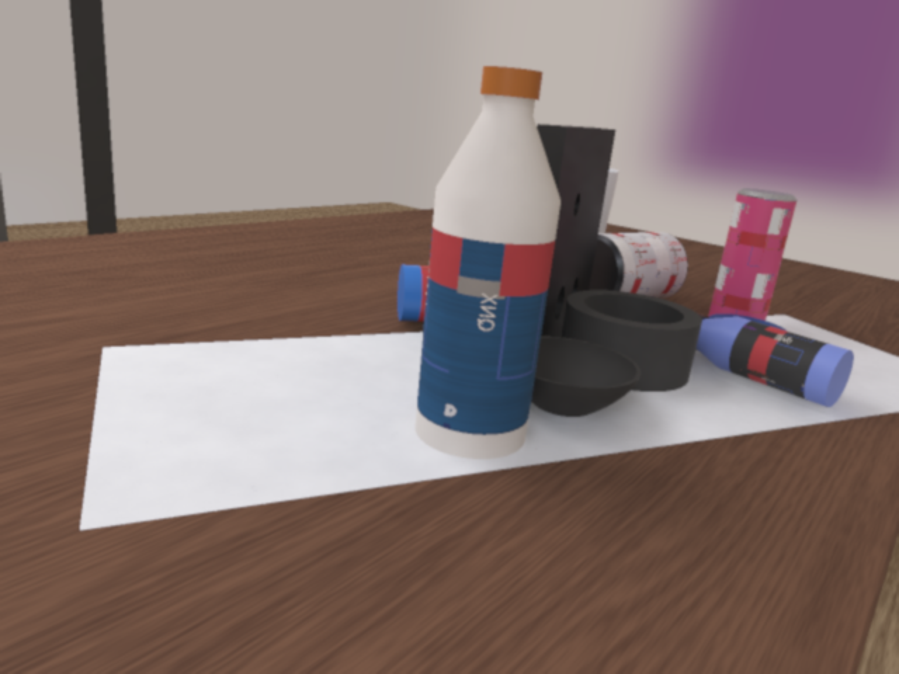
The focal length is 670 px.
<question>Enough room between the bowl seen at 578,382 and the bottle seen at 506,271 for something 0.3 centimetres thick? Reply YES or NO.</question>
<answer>YES.</answer>
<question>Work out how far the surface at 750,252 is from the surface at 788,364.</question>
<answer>17.8 centimetres.</answer>
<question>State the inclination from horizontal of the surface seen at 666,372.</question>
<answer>90 deg.</answer>
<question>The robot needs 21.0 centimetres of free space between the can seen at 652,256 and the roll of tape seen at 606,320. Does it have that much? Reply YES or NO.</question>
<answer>NO.</answer>
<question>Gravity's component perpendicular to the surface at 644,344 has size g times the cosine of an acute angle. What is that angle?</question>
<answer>90 deg.</answer>
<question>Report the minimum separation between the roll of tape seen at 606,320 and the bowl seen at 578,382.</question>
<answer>0.8 centimetres.</answer>
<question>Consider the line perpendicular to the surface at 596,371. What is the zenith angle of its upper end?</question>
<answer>50 deg.</answer>
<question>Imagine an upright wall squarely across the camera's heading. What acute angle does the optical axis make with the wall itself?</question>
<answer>71 deg.</answer>
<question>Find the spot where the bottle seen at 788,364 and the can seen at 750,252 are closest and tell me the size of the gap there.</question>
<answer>9.8 centimetres.</answer>
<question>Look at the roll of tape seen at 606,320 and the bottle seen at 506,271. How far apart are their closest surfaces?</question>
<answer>10.3 centimetres.</answer>
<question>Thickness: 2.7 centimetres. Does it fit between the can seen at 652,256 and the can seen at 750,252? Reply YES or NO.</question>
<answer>YES.</answer>
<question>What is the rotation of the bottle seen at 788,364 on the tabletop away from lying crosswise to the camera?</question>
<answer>49 deg.</answer>
